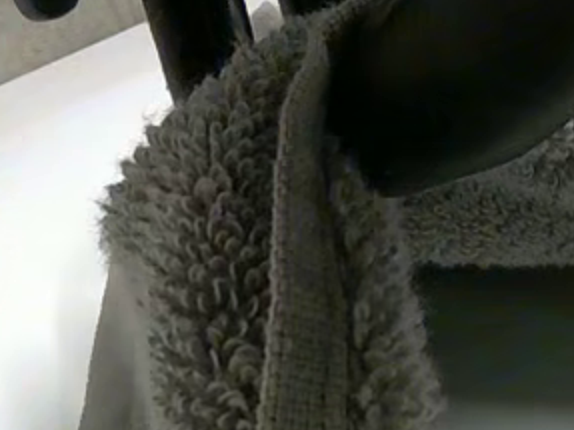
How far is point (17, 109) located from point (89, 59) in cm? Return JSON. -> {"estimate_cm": 9.0}
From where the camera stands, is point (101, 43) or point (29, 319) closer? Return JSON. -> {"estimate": "point (29, 319)"}
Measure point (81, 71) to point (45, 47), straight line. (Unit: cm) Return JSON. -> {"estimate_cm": 6.9}
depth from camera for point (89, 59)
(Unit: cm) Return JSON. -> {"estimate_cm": 69.0}
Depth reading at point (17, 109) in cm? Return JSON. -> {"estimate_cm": 63.0}
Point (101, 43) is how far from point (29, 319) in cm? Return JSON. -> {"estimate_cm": 42.2}
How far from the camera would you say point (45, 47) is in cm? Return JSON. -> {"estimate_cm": 71.2}
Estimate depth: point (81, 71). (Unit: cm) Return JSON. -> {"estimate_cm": 66.9}
